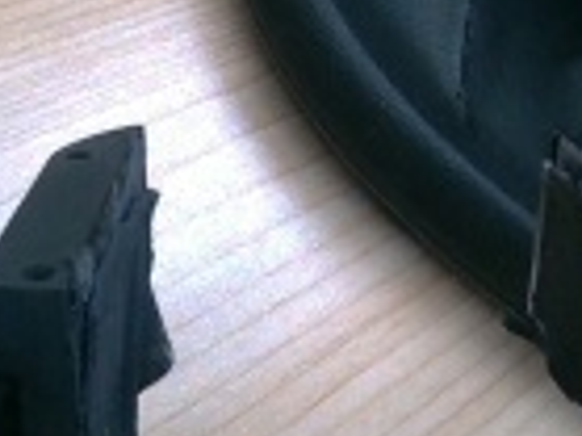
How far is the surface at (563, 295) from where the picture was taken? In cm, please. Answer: 10 cm.
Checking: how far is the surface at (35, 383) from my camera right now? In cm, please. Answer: 7 cm.
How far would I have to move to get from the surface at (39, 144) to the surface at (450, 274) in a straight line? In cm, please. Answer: 8 cm.
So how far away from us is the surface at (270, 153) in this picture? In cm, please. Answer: 16 cm.
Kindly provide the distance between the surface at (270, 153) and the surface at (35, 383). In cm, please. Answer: 9 cm.
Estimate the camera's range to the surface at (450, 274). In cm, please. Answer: 17 cm.
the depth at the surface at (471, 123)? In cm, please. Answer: 16 cm.
